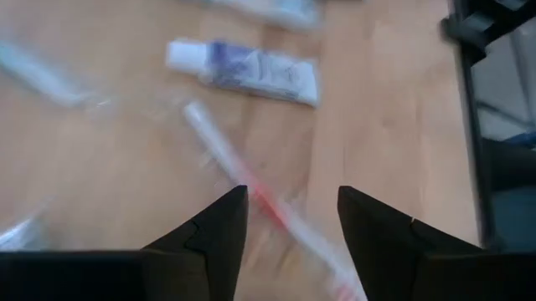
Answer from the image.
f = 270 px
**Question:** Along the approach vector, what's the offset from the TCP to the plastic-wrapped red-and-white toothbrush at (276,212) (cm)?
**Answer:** Around 4.2 cm

